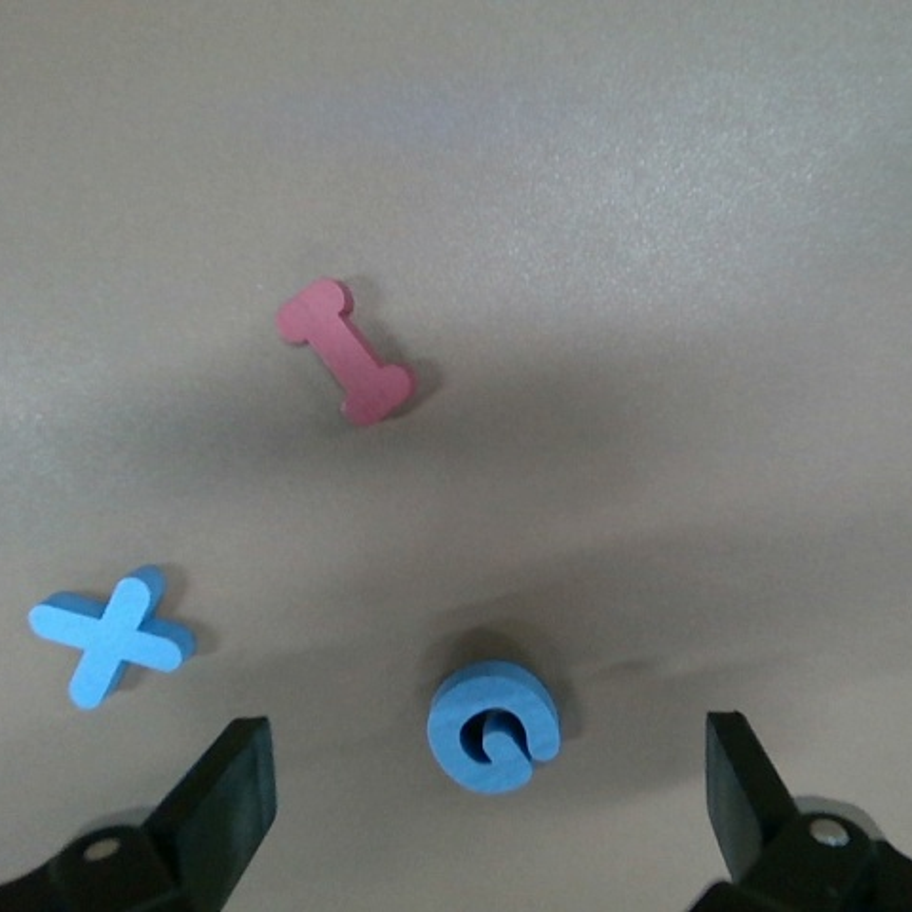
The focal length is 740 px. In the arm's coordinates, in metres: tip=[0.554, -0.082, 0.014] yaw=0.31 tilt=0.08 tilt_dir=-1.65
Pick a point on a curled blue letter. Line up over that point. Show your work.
Curled blue letter: pixel (489, 726)
Spot straight below the gripper: (493, 714)
Offset right in the picture ≈ -0.002 m
Offset up in the picture ≈ -0.005 m
Picture right, in the arm's axes = (cos(yaw), sin(yaw)) = (cos(0.31), sin(0.31)) = (0.952, 0.305)
Picture up, in the arm's axes = (-sin(yaw), cos(yaw)) = (-0.305, 0.952)
Move = offset right × picture right + offset up × picture up = -0.002 × (0.952, 0.305) + (-0.005) × (-0.305, 0.952) = (0.000, -0.005) m
Target = tip + move = (0.554, -0.082) + (0.000, -0.005) = (0.554, -0.087) m
Distance to move = √(0.000² + (-0.005)²) = 0.005 m
Already lined up (within 0.02 m)? 0.005 < 0.02, so yes
